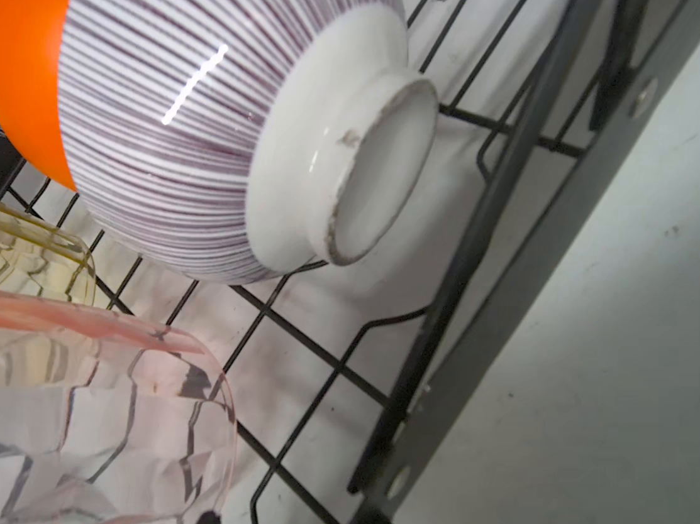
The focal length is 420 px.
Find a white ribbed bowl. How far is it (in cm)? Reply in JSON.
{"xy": [248, 110], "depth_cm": 8.2}
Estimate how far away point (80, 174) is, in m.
0.092
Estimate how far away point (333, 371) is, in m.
0.147
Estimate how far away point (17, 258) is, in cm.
17.1
